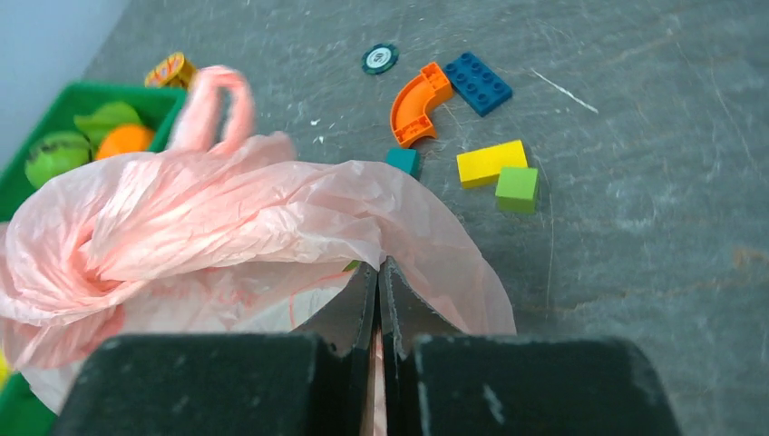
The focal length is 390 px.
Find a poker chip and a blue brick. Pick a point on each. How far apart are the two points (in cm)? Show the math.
Poker chip: pixel (380, 58), depth ≈ 39.8 cm
Blue brick: pixel (481, 88), depth ≈ 33.2 cm
Offset in the image plane ≈ 10.1 cm
Depth offset = 39.8 - 33.2 = 6.6 cm
Total distance = sqrt(offset in the image plane^2 + depth offset^2) = sqrt(10.1^2 + 6.6^2) = 12.1 cm
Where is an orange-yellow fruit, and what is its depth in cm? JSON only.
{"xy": [129, 140], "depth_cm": 40.1}
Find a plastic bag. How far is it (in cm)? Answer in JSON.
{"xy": [193, 238], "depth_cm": 16.1}
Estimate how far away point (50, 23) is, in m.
0.66
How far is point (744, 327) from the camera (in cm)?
21.5
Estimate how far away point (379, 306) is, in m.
0.10
